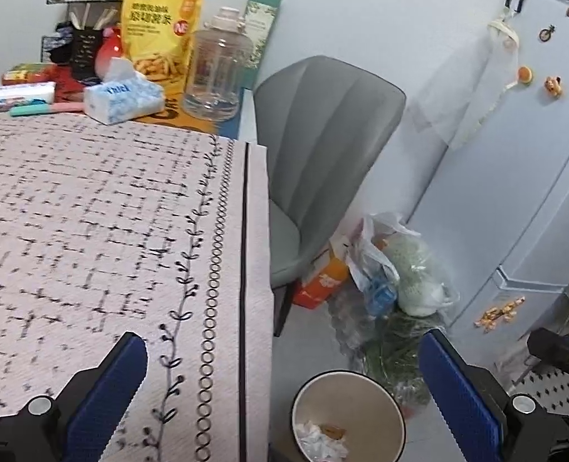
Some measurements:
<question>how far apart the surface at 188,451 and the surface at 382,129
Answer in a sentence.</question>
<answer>I get 70.6 centimeters.</answer>
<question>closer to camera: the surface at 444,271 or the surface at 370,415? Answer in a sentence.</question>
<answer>The surface at 370,415 is closer to the camera.</answer>
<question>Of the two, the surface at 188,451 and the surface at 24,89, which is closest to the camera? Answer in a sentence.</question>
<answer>The surface at 188,451 sits closer.</answer>
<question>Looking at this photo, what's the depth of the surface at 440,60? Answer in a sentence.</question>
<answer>I'd say 96.2 centimeters.</answer>
